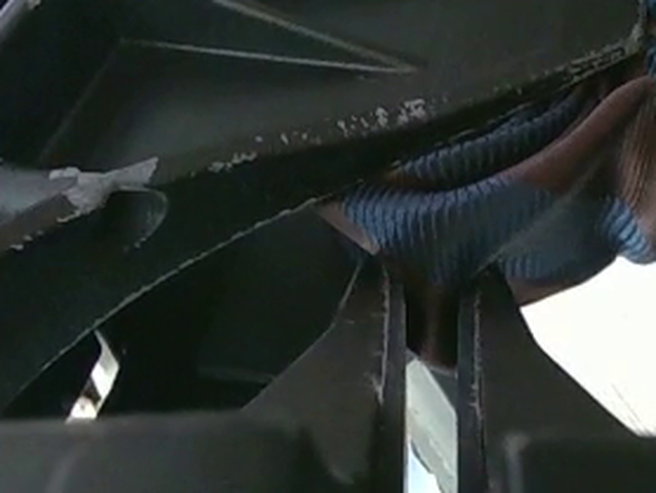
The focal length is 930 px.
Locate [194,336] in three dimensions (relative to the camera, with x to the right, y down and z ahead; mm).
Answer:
(-21, 14, 153)

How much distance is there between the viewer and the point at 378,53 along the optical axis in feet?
0.435

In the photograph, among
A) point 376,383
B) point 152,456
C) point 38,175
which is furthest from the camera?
point 38,175

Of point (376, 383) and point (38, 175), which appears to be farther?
point (38, 175)

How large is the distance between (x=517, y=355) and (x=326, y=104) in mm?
47

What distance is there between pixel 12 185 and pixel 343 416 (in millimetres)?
55

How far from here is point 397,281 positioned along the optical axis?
0.133 m

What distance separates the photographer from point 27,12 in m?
0.130

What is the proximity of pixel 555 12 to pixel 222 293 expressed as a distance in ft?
0.227

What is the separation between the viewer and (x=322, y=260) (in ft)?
0.503

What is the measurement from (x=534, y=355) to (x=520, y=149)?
0.047m

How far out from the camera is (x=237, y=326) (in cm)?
15.3

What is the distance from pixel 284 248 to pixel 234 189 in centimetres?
4.3

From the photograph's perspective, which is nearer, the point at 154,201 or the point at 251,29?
the point at 154,201

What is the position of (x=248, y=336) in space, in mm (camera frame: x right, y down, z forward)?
(-12, 14, 153)

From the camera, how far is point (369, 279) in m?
0.133

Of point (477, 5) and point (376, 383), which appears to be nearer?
point (376, 383)

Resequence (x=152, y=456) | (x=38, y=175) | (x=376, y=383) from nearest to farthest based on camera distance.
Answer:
(x=152, y=456)
(x=376, y=383)
(x=38, y=175)

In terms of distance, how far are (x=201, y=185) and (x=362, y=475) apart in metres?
0.049

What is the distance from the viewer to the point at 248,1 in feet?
0.446

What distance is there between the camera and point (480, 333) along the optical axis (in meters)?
0.109

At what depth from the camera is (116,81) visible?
14.1 cm

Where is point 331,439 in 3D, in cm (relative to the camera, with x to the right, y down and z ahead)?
(0.1, 1.6, 7.9)
